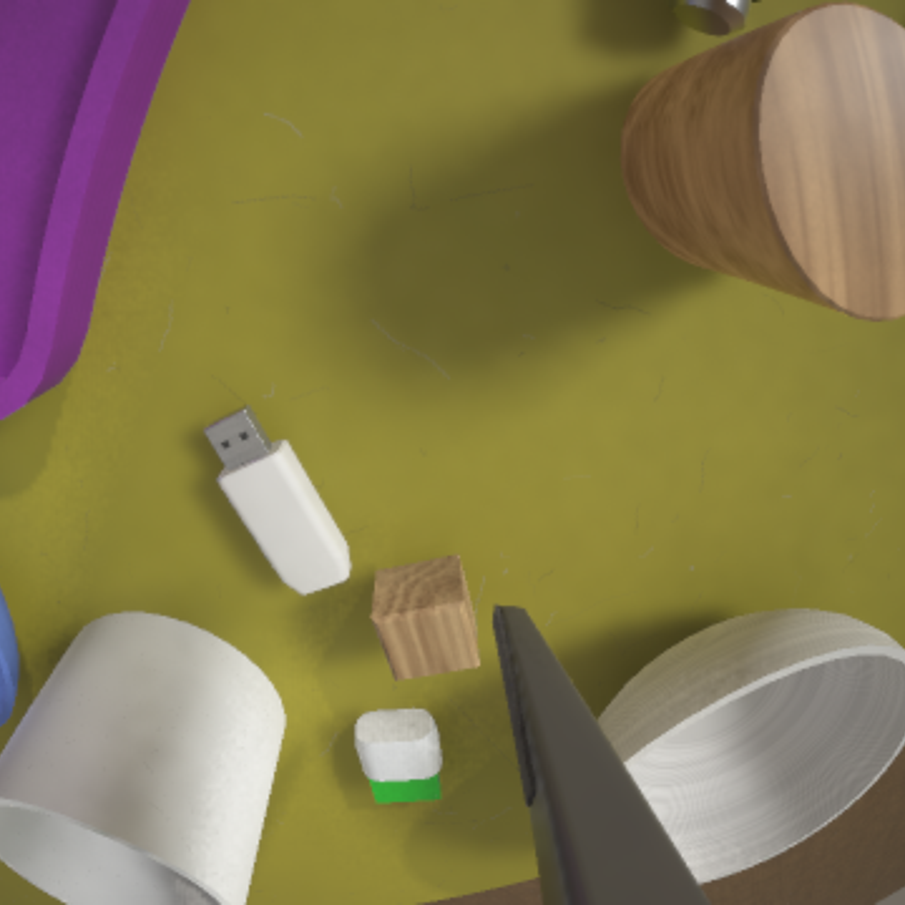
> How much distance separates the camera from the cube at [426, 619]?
The distance between the lens and the cube at [426, 619] is 14 centimetres.
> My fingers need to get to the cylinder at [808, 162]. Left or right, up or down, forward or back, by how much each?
I can touch the cylinder at [808, 162] with my fingertips by moving 9 centimetres to the right, 8 centimetres up and 0 centimetres back.
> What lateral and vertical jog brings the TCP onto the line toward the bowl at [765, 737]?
To point right at the bowl at [765, 737], I need to shift 17 centimetres to the right and 11 centimetres down.
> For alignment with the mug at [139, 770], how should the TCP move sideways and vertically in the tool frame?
To face the mug at [139, 770] head-on, the hand should translate 3 centimetres to the left and 6 centimetres down.
